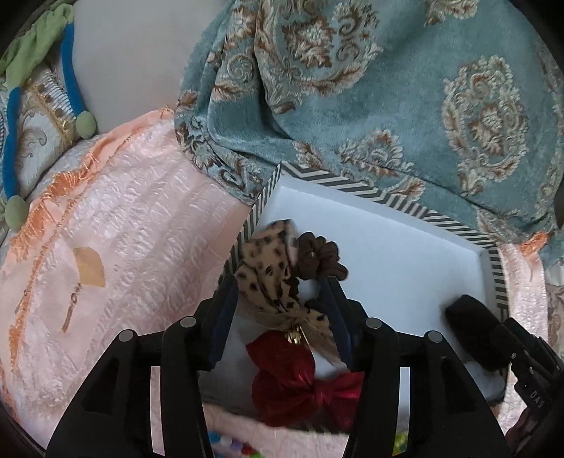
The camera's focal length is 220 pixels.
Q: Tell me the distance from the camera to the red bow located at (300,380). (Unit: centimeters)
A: It's roughly 12.4 cm from the lens.
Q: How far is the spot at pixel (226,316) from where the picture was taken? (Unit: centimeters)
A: Roughly 8.9 cm.
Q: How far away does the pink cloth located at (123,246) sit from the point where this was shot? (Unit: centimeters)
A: That's 18.9 cm.
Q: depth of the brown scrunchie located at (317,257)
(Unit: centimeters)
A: Around 18.4 cm.
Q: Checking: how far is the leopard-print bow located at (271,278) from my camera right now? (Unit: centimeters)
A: Estimated at 14.1 cm.
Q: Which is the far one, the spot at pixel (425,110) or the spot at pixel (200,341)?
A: My answer is the spot at pixel (425,110).
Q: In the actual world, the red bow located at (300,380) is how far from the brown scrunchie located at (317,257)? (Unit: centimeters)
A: 10.2 cm or so.
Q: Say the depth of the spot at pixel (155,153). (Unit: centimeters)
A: Around 27.1 cm.
